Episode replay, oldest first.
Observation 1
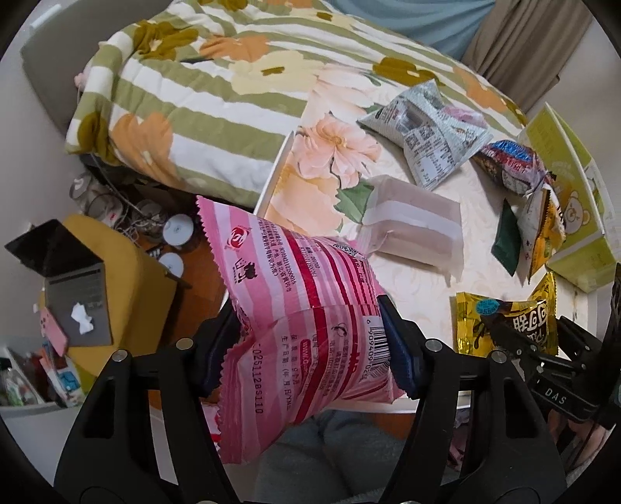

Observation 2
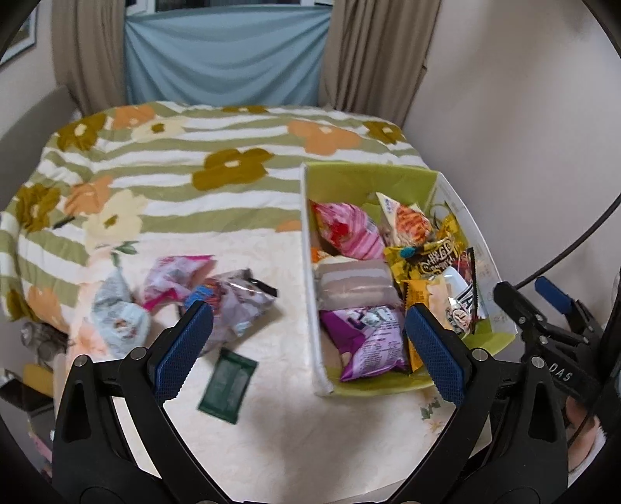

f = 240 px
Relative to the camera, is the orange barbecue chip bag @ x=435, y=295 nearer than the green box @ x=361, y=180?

Yep

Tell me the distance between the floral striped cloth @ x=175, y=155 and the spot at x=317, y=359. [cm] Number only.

86.8

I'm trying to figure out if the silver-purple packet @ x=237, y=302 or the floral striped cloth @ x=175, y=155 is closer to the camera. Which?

silver-purple packet

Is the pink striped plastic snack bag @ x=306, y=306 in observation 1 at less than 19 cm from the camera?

Yep

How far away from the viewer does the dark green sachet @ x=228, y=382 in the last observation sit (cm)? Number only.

24.9

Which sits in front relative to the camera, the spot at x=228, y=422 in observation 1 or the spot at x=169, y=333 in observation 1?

spot at x=228, y=422 in observation 1

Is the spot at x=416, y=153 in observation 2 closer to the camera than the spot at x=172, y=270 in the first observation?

Nope

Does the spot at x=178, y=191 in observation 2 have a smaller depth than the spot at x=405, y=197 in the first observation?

Nope

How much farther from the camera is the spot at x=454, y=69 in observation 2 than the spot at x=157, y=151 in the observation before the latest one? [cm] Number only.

30.8

